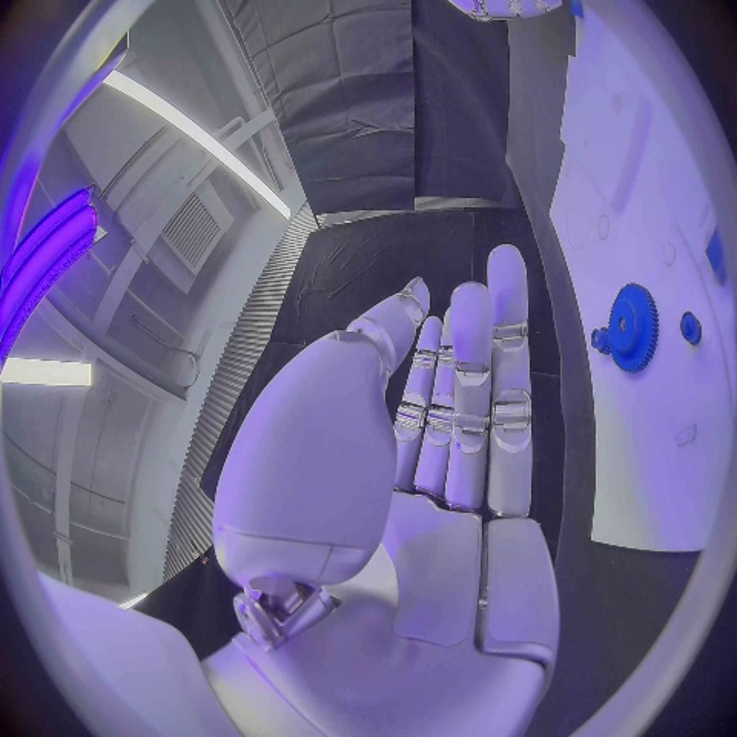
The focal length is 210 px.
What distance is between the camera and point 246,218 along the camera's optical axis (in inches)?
73.54

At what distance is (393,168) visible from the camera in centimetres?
95.6

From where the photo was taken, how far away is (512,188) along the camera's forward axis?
833mm

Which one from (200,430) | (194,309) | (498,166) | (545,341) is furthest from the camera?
(194,309)

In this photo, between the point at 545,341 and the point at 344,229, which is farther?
the point at 344,229

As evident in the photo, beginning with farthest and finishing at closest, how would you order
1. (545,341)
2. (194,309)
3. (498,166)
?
(194,309) > (498,166) > (545,341)

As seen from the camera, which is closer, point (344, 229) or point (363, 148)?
point (363, 148)

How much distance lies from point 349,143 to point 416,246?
0.628 meters

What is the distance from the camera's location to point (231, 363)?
1189mm

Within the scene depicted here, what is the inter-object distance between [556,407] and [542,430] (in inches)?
3.43

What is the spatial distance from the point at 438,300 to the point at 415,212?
0.576m

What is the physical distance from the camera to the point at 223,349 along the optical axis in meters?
1.264

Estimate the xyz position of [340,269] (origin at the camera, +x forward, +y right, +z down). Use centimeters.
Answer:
(108.4, -17.5, -44.7)

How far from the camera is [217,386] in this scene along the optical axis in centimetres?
116.2

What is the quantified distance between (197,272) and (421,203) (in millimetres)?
1875

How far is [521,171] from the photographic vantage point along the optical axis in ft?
1.149

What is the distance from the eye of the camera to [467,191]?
0.959 metres

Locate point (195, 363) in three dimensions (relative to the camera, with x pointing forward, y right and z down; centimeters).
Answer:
(127.3, -135.9, -5.0)

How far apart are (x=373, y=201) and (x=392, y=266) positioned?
18.53 inches

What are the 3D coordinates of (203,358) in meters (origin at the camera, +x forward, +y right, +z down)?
(1.301, -1.299, -0.079)

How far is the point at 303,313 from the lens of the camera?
106.3cm

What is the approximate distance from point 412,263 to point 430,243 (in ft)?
0.467
